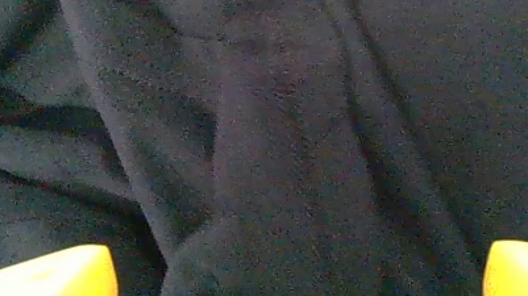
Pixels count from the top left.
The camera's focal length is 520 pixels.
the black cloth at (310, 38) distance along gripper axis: 0.073 m
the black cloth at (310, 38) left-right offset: 0.004 m right
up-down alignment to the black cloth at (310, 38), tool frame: 0.015 m up
